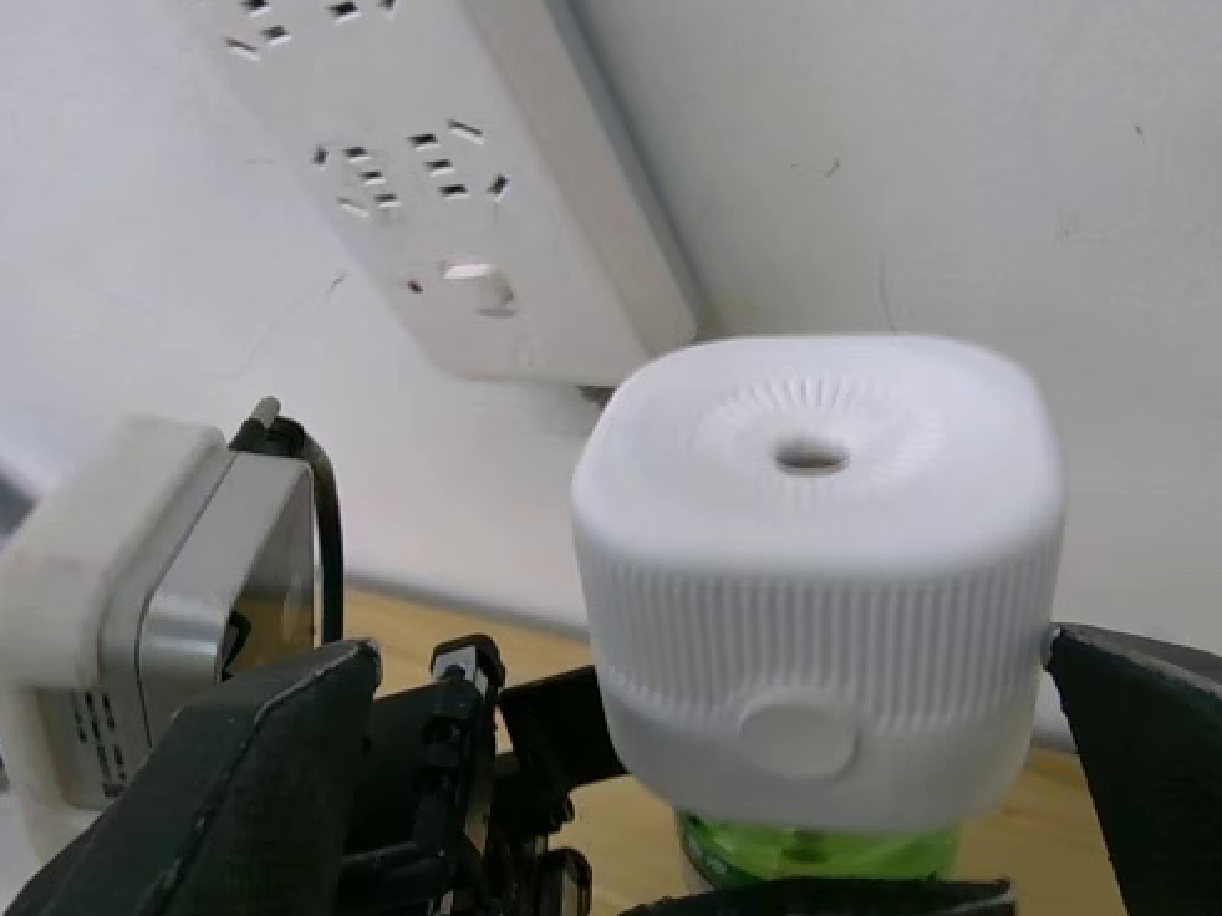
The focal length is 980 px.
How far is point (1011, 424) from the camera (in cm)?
10.1
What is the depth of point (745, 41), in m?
0.193
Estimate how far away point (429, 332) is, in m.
0.277
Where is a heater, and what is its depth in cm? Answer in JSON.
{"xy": [822, 566], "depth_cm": 8.9}
